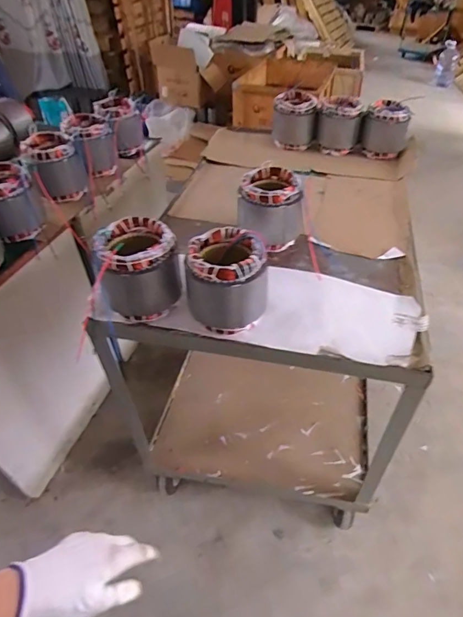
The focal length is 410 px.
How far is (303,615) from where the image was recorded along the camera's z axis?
1200mm

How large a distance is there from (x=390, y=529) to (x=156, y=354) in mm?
1143

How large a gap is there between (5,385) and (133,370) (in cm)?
64.2

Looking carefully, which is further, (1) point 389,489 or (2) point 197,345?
(1) point 389,489

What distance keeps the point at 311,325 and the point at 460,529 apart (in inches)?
39.97

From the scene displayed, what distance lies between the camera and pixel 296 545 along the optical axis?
128.9 cm

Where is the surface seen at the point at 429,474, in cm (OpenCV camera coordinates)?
(72.0, 60.1, 144.6)

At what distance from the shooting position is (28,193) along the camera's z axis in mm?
1116

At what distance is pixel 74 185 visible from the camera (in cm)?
136.7

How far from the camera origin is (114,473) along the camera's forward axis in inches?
60.35

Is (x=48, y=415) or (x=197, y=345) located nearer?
(x=197, y=345)

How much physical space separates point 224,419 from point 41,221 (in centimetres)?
85.7

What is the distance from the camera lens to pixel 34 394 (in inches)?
53.35

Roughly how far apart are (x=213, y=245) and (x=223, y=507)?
0.973 metres

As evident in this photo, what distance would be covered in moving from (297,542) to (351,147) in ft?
4.575

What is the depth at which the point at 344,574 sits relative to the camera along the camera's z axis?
1245 millimetres

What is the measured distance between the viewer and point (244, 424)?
144.5 centimetres

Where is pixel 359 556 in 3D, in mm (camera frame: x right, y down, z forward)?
(404, 781, 1280)

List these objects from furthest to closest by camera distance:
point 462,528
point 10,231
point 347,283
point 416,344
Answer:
point 462,528 → point 10,231 → point 347,283 → point 416,344

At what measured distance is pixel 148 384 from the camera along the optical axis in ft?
6.123

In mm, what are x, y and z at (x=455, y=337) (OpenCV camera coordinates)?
(1114, 144, 1953)

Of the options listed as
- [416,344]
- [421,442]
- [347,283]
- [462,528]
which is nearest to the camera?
[416,344]
